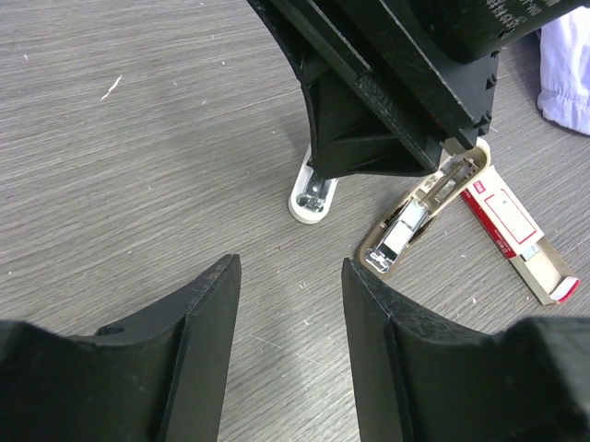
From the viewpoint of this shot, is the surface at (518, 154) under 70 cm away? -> Yes
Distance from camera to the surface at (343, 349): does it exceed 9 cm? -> Yes
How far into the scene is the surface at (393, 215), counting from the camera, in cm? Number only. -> 24.7
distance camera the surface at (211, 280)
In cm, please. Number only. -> 11.1
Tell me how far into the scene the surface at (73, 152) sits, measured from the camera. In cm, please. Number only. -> 22.0
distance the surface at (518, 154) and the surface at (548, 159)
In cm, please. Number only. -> 3.6
